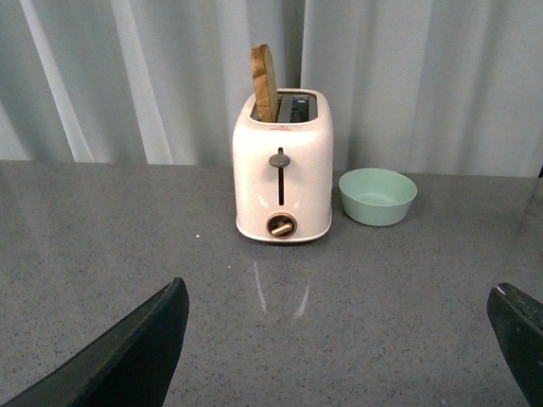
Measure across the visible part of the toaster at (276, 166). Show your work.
True size ≈ 12.3 cm
Edge pixels: (234, 166), (332, 166)
Size in the image = 332 - 234 = 98 px
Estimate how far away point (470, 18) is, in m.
0.593
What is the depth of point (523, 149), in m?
0.706
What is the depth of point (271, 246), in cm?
52.7
